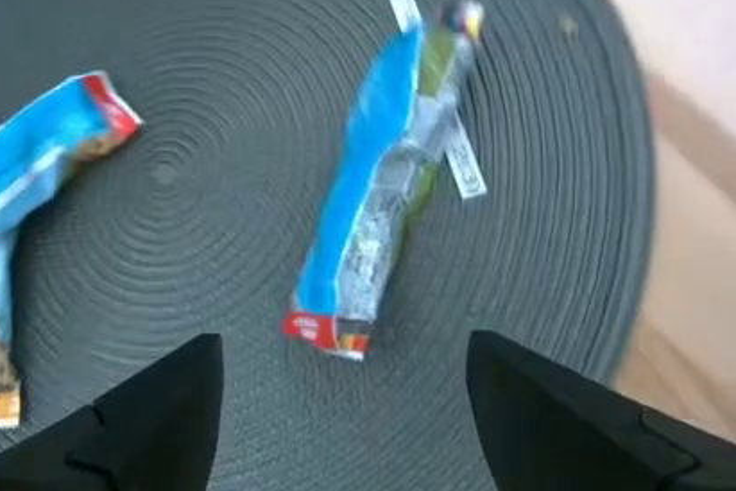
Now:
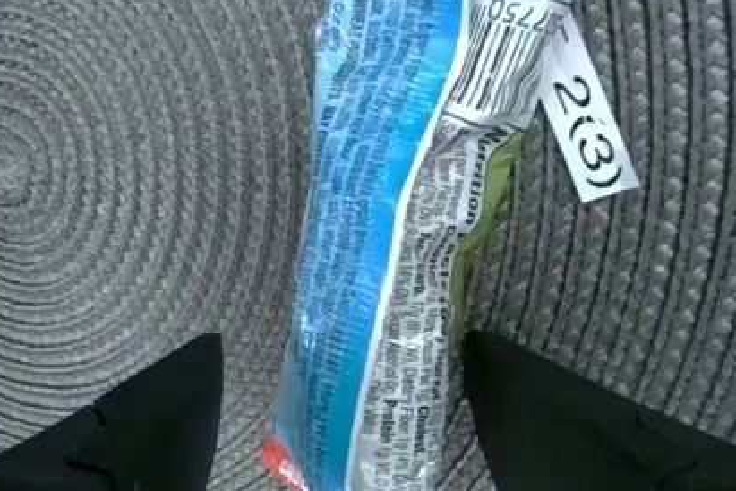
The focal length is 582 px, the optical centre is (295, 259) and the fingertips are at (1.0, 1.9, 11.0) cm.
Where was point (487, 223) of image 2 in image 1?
[418, 204]
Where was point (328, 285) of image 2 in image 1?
[342, 202]
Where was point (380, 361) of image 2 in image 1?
[360, 232]
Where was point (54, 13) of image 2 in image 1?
[217, 102]
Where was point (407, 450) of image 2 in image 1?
[365, 279]
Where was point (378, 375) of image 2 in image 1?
[358, 239]
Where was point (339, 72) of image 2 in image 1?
[359, 122]
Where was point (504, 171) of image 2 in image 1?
[426, 174]
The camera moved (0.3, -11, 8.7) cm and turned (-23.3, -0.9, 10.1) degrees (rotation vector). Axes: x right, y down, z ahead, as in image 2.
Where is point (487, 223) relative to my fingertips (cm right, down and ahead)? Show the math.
In image 1: (418, 204)
Lens distortion: small
Without the rotation = (418, 204) rotated by (23.3, 0.9, -10.1) degrees = (410, -86)
Shift in y = -86 - 223 = -309 px
Pixels from centre = -86 - 259 = -345 px
Depth = (focal length * move down - pixels from centre * move ahead) / shift = (582 * (-11) - (-345) * 8.7) / (-309) = (-6402 - (-3001.5)) / (-309) = -3400.5 / (-309) = 11.0 cm
Right of the camera = (x - centre x) * depth / focal length = (487 - 295) * 11.0 / 582 = 3.6 cm
Down from the camera = (y - centre y) * depth / focal length = (223 - 259) * 11.0 / 582 = -0.7 cm
Offset = (right, down, depth) - fingertips = (3.6, -0.7, 11.0) - (1.0, 1.9, 11.0) = (2.6, -2.6, 0.0) cm
Is that point where the fingertips would close? no
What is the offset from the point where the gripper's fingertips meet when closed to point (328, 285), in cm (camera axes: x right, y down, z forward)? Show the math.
In image 1: (342, 202)
Lens distortion: small
Without the rotation = (342, 202) rotated by (23.3, 0.9, -10.1) degrees = (323, -71)
Shift in y = -71 - 285 = -356 px
Pixels from centre = -71 - 259 = -330 px
Depth = (focal length * move down - pixels from centre * move ahead) / shift = (582 * (-11) - (-330) * 8.7) / (-356) = (-6402 - (-2871)) / (-356) = -3531 / (-356) = 9.9 cm
Right of the camera = (x - centre x) * depth / focal length = (328 - 295) * 9.9 / 582 = 0.6 cm
Down from the camera = (y - centre y) * depth / focal length = (285 - 259) * 9.9 / 582 = 0.4 cm
Offset = (right, down, depth) - fingertips = (0.6, 0.4, 9.9) - (1.0, 1.9, 11.0) = (-0.4, -1.5, -1.1) cm
Is that point where the fingertips would close? maybe
